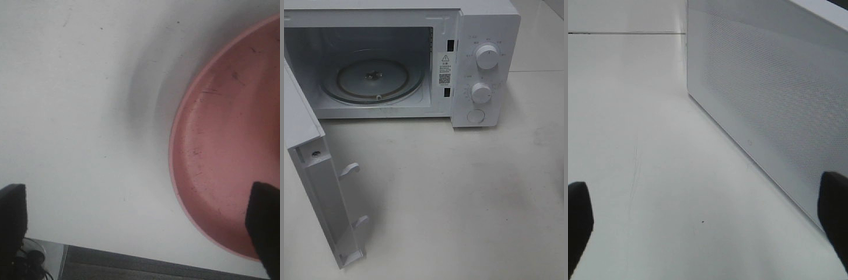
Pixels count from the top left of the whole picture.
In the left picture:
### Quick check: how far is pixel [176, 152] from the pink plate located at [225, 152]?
About 4.3 cm

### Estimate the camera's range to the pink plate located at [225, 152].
About 24.6 cm

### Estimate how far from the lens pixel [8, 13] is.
About 19.9 cm

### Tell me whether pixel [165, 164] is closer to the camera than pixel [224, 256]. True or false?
True

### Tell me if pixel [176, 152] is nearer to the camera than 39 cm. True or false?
True

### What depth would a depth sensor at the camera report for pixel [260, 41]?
About 20.3 cm

